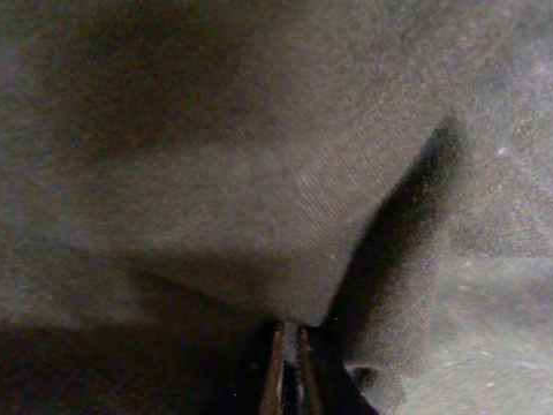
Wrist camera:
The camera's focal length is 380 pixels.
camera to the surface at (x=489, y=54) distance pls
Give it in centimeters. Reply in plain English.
In this image, the depth of the surface at (x=489, y=54) is roughly 8.4 centimeters.
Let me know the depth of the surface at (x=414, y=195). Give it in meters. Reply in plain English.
The depth of the surface at (x=414, y=195) is 0.090 meters.
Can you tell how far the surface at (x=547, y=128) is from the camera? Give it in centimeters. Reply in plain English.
In camera coordinates, the surface at (x=547, y=128) has a depth of 9.1 centimeters.
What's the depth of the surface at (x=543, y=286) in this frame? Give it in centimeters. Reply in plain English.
From the lens, the surface at (x=543, y=286) is about 10.3 centimeters away.
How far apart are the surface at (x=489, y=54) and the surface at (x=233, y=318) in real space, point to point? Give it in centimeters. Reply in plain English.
Measured point to point, the surface at (x=489, y=54) and the surface at (x=233, y=318) are 8.8 centimeters apart.
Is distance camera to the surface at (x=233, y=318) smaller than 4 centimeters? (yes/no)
No
